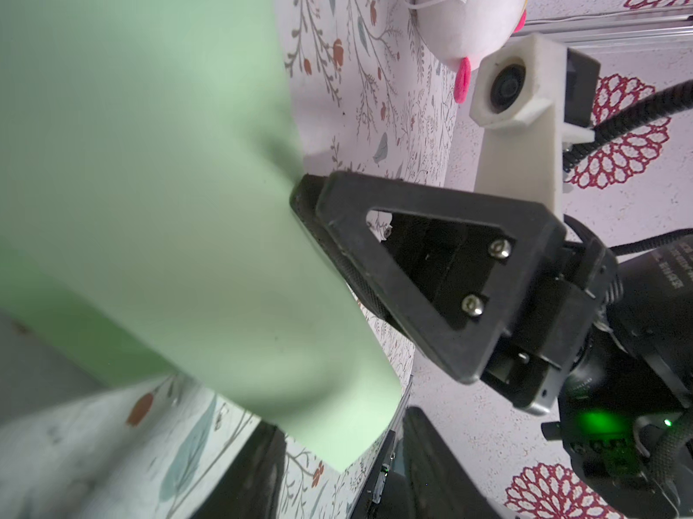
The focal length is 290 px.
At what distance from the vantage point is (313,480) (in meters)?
0.214

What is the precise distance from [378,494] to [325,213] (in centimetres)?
44.3

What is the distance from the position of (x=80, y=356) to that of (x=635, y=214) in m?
0.792

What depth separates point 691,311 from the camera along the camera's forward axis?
125 mm

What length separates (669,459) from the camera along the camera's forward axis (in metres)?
0.148

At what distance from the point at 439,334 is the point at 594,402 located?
148 millimetres

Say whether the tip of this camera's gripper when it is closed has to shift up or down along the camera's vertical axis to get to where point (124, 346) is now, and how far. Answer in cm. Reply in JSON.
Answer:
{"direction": "up", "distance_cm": 3.0}

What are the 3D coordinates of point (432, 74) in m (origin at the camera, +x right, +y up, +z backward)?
(0.103, 0.207, -0.343)

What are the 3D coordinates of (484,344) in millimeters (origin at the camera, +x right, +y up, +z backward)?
(49, -28, -103)

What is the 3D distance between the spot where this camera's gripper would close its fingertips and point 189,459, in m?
0.055

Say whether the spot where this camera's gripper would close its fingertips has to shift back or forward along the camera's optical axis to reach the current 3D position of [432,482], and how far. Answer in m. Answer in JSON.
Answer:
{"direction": "back", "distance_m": 0.028}

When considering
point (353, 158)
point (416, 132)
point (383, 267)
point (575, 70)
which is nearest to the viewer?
point (383, 267)

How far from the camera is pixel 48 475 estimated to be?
6.3 cm

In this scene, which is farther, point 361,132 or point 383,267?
point 361,132

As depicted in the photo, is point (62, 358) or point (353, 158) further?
point (353, 158)

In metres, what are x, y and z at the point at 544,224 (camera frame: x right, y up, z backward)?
(0.070, 0.012, -0.102)

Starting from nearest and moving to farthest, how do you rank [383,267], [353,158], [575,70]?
[383,267] < [575,70] < [353,158]

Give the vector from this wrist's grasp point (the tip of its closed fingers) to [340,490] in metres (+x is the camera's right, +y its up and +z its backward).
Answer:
(-0.005, -0.161, -0.190)

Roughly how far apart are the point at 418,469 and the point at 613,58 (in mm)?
819

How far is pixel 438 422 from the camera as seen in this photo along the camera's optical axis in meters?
0.708

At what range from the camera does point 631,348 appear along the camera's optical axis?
145mm

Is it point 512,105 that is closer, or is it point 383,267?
point 383,267

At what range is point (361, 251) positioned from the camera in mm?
95

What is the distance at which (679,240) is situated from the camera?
0.468 ft

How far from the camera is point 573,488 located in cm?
59.0

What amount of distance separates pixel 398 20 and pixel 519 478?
2.681 ft

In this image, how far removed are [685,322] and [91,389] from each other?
21.6 centimetres
